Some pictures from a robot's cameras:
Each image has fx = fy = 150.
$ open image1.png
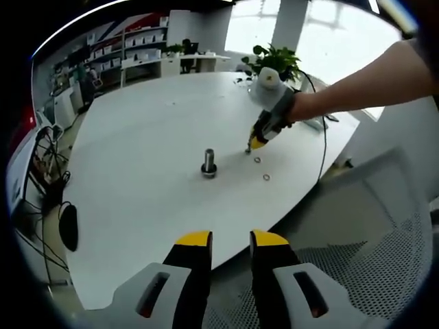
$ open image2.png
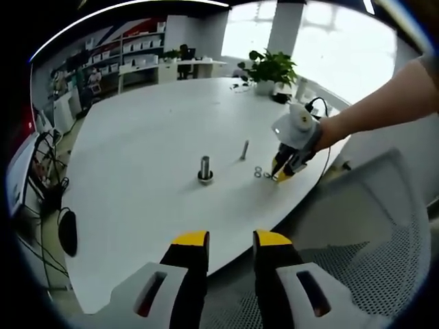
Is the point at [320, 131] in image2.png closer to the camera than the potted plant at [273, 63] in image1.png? yes
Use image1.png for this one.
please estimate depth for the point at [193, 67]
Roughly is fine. 310 centimetres
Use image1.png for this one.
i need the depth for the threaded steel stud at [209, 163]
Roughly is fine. 30 centimetres
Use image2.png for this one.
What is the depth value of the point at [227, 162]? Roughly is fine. 39 centimetres
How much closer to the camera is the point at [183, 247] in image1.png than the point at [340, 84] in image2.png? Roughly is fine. 154 centimetres
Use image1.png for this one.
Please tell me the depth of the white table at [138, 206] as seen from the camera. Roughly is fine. 25 centimetres
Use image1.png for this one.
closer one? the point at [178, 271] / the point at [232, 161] the point at [178, 271]
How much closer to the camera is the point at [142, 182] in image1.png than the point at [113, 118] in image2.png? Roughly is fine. 21 centimetres
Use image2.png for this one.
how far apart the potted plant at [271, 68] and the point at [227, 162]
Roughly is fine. 81 centimetres
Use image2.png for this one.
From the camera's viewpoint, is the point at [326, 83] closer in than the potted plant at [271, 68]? no
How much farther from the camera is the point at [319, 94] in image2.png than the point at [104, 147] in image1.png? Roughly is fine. 163 centimetres
